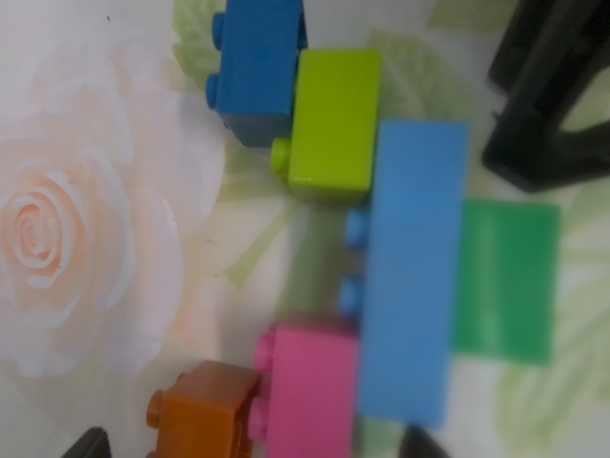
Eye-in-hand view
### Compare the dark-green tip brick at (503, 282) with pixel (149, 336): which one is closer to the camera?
the dark-green tip brick at (503, 282)

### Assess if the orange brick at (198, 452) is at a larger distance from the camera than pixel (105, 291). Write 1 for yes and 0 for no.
0

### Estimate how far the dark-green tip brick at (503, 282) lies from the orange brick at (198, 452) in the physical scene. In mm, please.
83 mm

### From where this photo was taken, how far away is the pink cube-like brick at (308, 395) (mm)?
93 mm

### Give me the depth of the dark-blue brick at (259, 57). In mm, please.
99 mm

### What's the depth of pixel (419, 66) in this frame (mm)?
125 mm

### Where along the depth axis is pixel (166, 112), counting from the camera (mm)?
132 mm

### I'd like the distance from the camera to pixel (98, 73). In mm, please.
135 mm

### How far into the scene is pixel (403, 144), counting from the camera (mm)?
93 mm

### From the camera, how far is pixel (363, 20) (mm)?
127 mm

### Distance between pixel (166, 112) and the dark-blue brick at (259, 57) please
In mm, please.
50 mm

